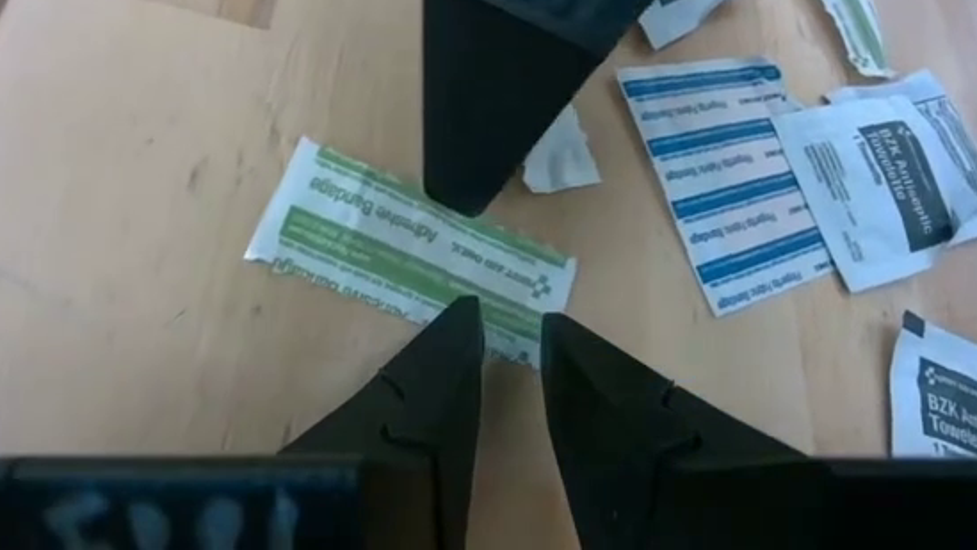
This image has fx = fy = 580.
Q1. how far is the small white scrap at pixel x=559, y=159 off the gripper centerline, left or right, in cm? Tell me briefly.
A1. Around 1.4 cm right.

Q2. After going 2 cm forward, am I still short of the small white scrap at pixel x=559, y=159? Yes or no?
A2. Yes.

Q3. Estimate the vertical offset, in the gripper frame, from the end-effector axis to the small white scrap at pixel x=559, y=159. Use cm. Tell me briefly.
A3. 2.7 cm up in the wrist view.

